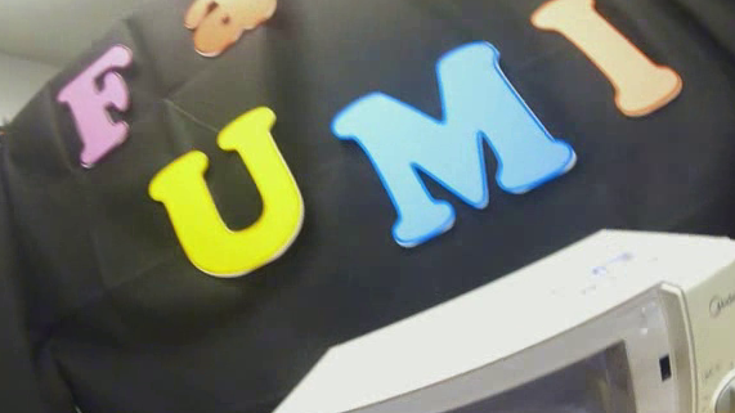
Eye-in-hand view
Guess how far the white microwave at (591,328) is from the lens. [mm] It's about 234 millimetres away.
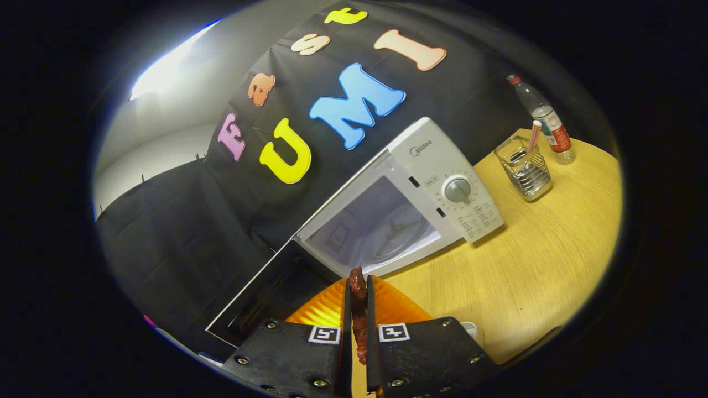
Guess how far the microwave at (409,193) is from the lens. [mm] It's about 265 millimetres away.
